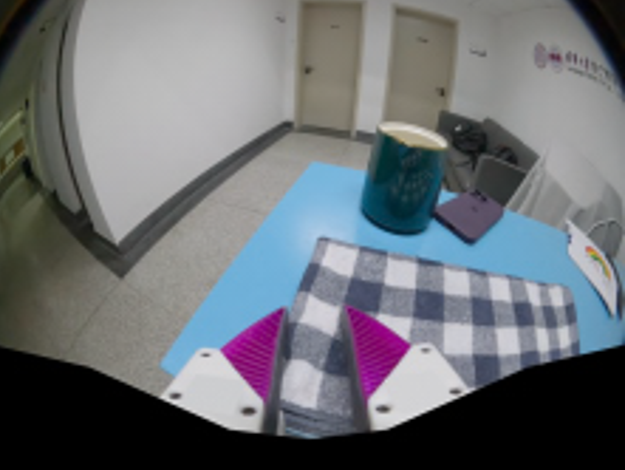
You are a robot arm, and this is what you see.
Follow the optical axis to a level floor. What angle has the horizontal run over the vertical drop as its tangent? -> 49°
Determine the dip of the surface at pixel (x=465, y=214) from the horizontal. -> 1°
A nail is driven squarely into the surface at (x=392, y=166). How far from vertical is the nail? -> 85°
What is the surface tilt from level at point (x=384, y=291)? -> 1°
